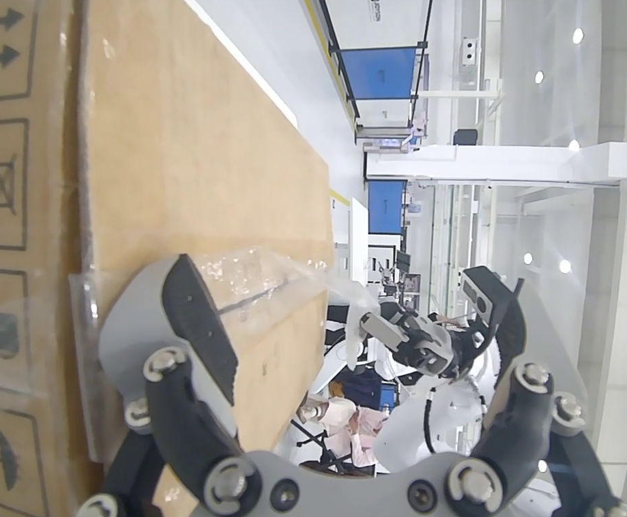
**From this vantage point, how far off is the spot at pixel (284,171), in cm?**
22.7 centimeters.

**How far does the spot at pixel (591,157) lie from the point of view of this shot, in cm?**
404.2 centimeters.

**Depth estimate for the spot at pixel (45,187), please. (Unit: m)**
0.085 meters.

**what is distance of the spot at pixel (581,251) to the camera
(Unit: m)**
4.626 meters.

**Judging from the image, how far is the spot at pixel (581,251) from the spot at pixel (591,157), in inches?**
58.3 inches.

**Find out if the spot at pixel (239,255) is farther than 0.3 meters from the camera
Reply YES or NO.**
NO.

